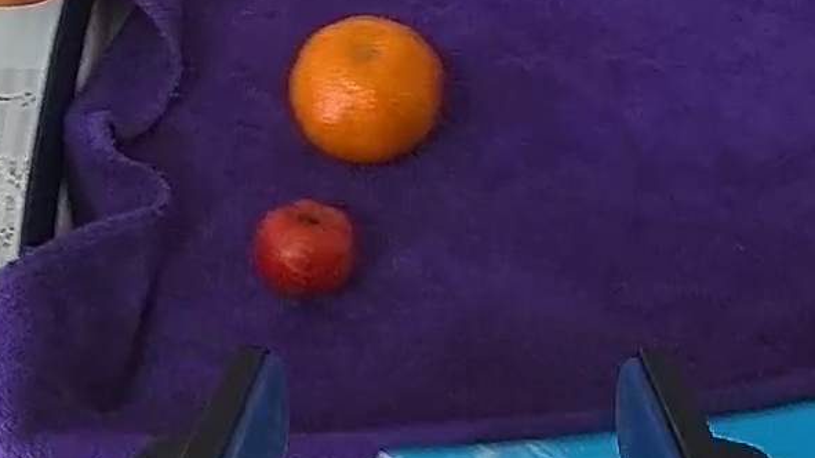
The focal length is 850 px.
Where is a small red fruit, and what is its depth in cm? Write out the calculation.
Location: (301, 244)
Edges: (253, 248), (355, 248)
Span in the image = 355 − 253 = 102 px
Actual span ≈ 2.5 cm
Depth = focal length × actual span ÷ span in the image = 850 × 2.5 ÷ 102 = 20.8 cm
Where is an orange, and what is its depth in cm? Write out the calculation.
Location: (363, 76)
Edges: (288, 89), (441, 89)
Span in the image = 441 − 288 = 153 px
Actual span ≈ 4.2 cm
Depth = focal length × actual span ÷ span in the image = 850 × 4.2 ÷ 153 = 23.3 cm
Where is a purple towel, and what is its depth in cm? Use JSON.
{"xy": [646, 163], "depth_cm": 25.8}
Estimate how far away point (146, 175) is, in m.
0.208
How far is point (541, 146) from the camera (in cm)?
25.6
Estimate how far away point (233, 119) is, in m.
0.244
